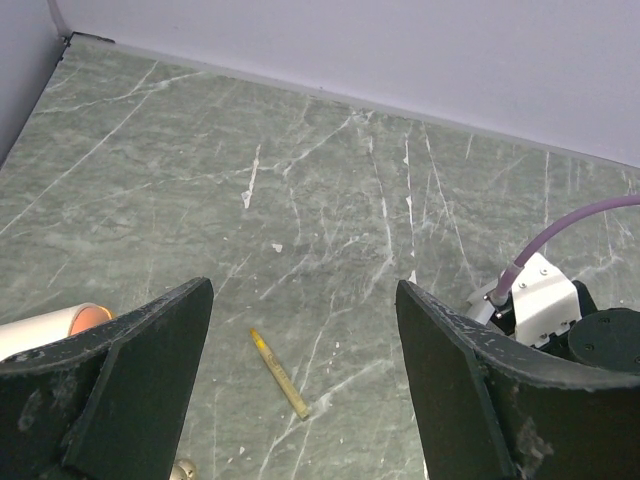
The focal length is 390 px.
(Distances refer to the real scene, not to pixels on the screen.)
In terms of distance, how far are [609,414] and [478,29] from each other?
59.7cm

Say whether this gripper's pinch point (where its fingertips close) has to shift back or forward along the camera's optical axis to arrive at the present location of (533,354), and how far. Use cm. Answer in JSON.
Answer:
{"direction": "back", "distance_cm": 6.9}

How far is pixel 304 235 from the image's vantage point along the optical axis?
19.56 inches

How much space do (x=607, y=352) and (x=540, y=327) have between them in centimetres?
8.0

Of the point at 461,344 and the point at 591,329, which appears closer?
the point at 461,344

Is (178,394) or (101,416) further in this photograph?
(178,394)

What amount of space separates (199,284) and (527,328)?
29.2 cm

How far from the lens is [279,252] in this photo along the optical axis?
478 millimetres

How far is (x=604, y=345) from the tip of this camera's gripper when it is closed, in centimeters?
21.3

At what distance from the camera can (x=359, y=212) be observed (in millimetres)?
532

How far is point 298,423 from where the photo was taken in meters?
0.397

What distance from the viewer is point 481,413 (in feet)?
0.237

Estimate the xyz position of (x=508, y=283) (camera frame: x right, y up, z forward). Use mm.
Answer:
(158, -34, 325)

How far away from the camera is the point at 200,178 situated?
19.60 inches

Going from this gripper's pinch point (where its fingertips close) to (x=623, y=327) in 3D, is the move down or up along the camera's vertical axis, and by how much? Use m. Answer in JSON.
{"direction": "down", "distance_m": 0.037}

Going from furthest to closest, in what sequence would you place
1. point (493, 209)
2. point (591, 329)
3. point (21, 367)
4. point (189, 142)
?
point (493, 209)
point (189, 142)
point (591, 329)
point (21, 367)

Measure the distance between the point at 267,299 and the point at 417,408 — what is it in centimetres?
34.0

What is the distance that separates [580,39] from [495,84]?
0.378ft

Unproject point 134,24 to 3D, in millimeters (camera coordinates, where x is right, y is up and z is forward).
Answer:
(-265, 313, 555)

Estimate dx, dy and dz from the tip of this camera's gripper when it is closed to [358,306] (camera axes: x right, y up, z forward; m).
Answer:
(0.046, -0.058, 0.321)

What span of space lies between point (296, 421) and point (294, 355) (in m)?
0.066

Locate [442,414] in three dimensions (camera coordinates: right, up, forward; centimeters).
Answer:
(3.0, -4.2, 9.5)

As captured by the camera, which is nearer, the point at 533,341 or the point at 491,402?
the point at 491,402

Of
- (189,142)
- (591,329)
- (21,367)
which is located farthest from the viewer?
(189,142)

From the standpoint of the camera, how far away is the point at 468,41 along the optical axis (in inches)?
21.24

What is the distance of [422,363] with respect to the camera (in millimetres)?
114

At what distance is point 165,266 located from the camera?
0.437 meters
